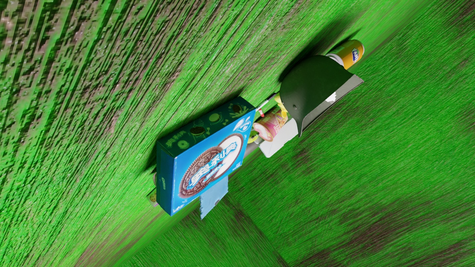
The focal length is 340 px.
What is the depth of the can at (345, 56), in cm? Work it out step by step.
Edges: (325, 55), (364, 49)
Physical span ≈ 13.3 cm
Apparent span = sqrt((364 - 325)^2 + (55 - 49)^2) = 39 px
Depth = focal length * physical span / apparent span = 340 * 13.3 / 39 = 115.9 cm
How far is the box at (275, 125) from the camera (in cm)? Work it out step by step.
Edges: (258, 146), (293, 118)
Physical span ≈ 17.7 cm
Apparent span = sqrt((293 - 258)^2 + (146 - 118)^2) = 45 px
Depth = focal length * physical span / apparent span = 340 * 17.7 / 45 = 133.7 cm
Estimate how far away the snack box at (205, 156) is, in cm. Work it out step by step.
Edges: (155, 184), (255, 112)
Physical span ≈ 27.0 cm
Apparent span = sqrt((255 - 155)^2 + (184 - 112)^2) = 123 px
Depth = focal length * physical span / apparent span = 340 * 27.0 / 123 = 74.6 cm
